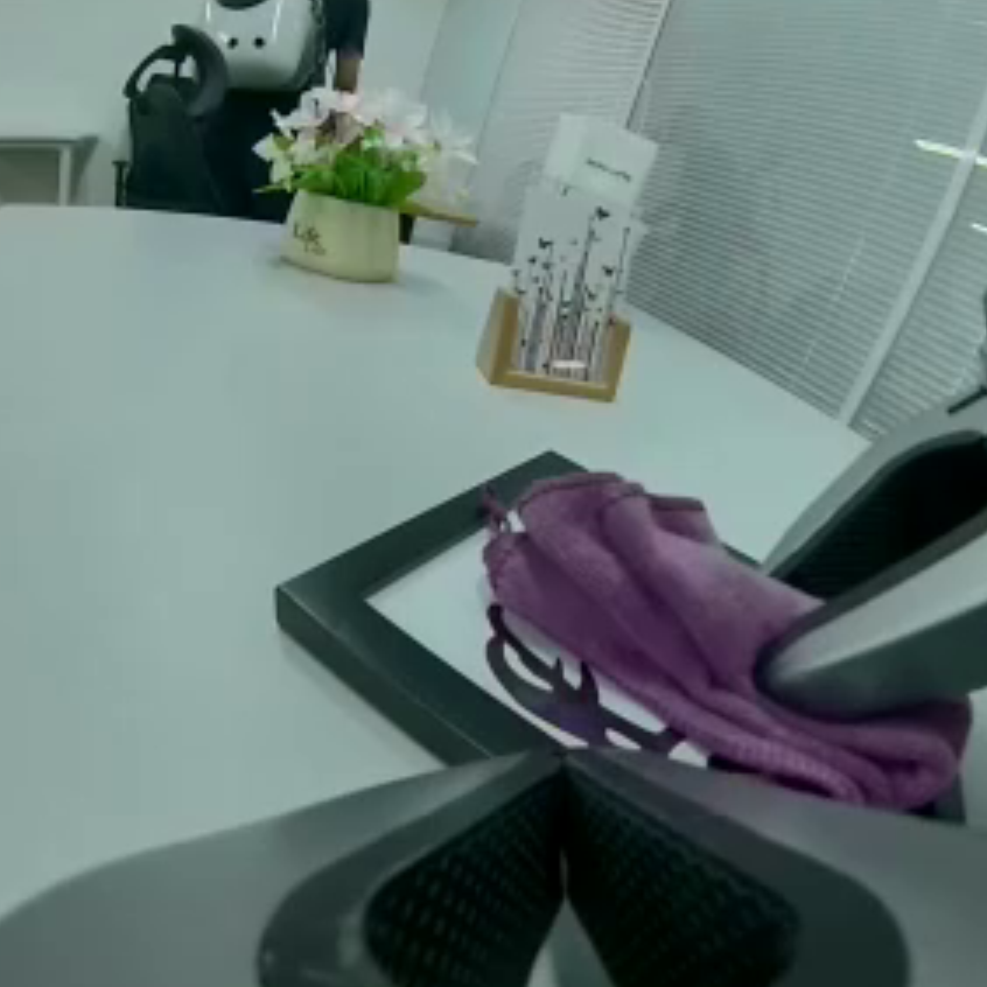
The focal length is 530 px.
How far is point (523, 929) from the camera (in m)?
0.080
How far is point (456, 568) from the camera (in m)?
0.171
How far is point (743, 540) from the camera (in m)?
0.267
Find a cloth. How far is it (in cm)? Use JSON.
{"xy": [666, 614], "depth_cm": 13.6}
